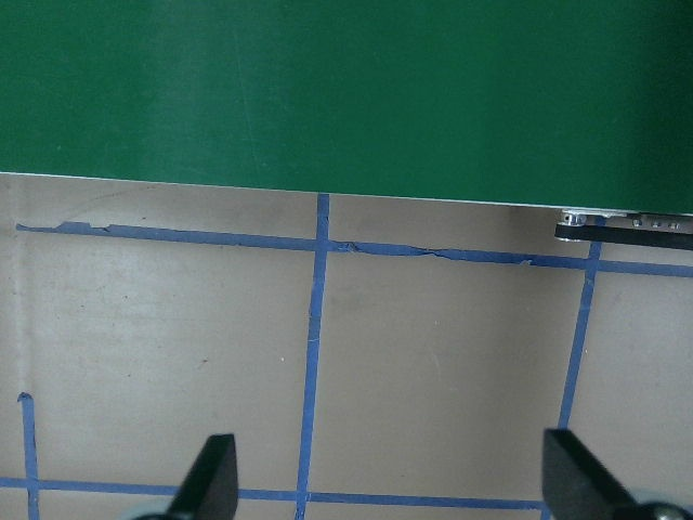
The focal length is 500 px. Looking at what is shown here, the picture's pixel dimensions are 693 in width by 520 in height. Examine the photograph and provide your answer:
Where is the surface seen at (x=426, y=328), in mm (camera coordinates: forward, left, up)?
(447, -69, -60)

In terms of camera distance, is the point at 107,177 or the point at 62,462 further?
the point at 62,462

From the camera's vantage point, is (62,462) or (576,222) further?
(62,462)

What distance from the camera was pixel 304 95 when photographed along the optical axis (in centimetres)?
33.2

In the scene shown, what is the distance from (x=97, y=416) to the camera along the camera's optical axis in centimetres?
45.1

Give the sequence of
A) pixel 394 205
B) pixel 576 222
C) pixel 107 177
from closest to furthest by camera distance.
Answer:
1. pixel 107 177
2. pixel 576 222
3. pixel 394 205

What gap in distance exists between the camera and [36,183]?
406 millimetres

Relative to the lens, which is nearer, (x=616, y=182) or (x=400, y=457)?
(x=616, y=182)

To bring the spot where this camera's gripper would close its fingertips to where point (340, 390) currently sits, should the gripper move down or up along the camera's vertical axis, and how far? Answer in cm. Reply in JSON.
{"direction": "down", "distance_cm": 5.9}

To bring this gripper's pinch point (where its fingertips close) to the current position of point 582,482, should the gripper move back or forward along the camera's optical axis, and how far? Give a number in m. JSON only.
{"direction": "back", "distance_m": 0.041}

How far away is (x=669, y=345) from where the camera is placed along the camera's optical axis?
1.511ft

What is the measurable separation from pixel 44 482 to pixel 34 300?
0.176 m

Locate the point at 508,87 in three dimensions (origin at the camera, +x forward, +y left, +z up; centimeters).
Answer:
(33.7, -10.8, 11.7)

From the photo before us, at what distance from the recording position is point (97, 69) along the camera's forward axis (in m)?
0.323

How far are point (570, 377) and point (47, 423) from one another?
1.565 ft

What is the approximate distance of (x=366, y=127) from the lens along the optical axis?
0.338 meters

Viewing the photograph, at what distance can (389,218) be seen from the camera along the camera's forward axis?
42.5cm

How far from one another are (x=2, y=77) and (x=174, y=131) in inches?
4.45

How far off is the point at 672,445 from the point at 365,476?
299mm

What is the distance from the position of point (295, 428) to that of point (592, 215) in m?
0.312

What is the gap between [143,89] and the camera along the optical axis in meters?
0.327

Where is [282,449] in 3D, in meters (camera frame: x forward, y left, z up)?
(0.466, 0.061, -0.174)

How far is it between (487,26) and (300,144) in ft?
0.477

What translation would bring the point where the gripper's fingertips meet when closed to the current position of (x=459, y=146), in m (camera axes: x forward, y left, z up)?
(0.183, -0.064, 0.136)

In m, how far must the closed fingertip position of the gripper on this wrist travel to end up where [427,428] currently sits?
0.328

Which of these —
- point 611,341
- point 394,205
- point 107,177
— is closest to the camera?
point 107,177

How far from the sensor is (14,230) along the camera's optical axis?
412mm
